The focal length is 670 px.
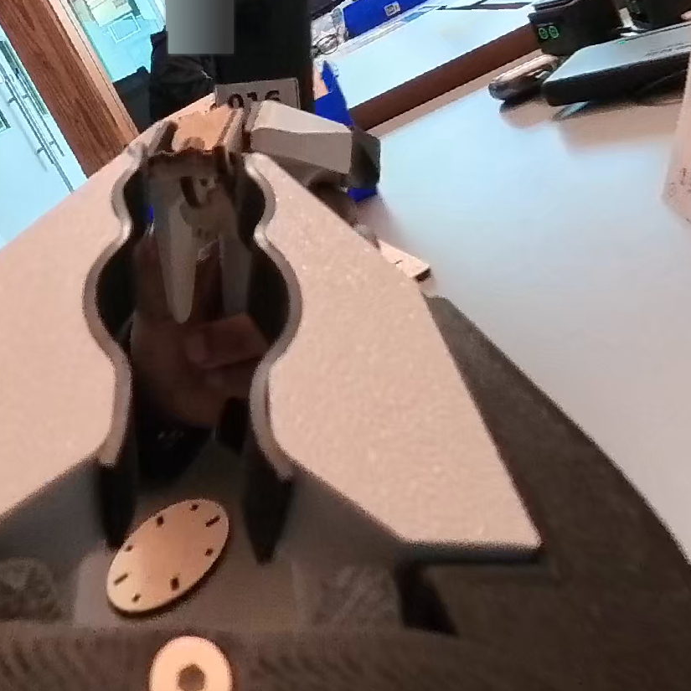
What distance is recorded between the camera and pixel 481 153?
21.01 inches

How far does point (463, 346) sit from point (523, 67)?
576mm

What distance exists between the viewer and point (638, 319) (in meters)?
0.284

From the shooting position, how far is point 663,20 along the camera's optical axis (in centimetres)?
58.1

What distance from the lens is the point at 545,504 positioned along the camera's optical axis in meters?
0.077

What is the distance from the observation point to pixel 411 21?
1470 millimetres

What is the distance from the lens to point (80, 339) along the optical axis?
0.267 ft

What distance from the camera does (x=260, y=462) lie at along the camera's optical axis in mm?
78

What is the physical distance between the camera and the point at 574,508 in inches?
3.04

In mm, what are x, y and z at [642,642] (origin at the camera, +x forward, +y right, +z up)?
(69, 23, -23)

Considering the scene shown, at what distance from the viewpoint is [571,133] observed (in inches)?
19.08

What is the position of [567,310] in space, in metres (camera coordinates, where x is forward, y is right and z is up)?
(0.310, 0.087, 0.020)

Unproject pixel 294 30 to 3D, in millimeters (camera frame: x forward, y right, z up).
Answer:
(273, -21, 137)
